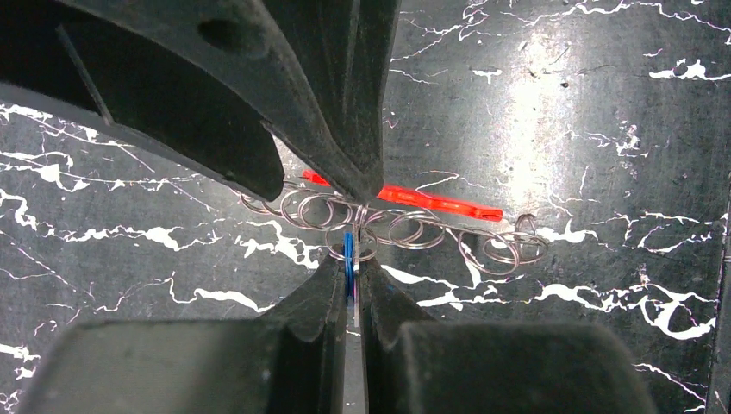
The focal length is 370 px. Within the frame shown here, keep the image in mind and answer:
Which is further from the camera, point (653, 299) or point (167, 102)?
point (653, 299)

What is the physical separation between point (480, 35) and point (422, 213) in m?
0.112

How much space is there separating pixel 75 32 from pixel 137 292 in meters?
0.242

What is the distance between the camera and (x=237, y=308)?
0.255m

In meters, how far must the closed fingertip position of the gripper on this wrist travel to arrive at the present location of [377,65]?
0.074

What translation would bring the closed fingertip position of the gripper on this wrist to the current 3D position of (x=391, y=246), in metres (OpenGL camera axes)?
(0.023, -0.005, -0.085)

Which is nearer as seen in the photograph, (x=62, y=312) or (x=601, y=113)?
(x=601, y=113)

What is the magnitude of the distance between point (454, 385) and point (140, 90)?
0.306ft

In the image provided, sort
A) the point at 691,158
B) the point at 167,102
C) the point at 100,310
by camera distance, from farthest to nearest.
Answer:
1. the point at 100,310
2. the point at 691,158
3. the point at 167,102

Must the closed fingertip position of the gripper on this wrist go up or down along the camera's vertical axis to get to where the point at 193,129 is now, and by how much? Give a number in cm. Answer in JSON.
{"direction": "up", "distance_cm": 4.0}

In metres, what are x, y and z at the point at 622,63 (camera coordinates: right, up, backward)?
(0.149, 0.083, -0.208)

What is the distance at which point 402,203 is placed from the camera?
9.15 inches

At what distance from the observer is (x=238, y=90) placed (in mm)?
67

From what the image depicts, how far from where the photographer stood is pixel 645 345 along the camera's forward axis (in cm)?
20.7

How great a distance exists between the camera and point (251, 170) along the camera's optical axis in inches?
4.93

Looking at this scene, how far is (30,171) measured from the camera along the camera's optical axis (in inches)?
11.38

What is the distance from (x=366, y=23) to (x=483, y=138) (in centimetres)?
14.8

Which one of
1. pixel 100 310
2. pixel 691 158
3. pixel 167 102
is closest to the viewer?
pixel 167 102

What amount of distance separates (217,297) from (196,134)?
0.183 meters

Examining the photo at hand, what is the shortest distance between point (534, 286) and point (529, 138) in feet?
0.286

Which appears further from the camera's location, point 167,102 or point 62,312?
point 62,312

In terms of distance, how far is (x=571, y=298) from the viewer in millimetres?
214

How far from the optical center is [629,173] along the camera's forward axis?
20.8 cm

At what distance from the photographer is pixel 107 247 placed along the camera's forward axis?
0.904 feet

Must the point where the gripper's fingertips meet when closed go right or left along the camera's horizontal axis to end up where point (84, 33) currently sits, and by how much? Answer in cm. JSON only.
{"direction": "left", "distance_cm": 5.4}

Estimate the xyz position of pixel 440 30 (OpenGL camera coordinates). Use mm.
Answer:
(50, 110, -227)

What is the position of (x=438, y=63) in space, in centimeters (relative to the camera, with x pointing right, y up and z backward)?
(4.9, 9.0, -22.8)
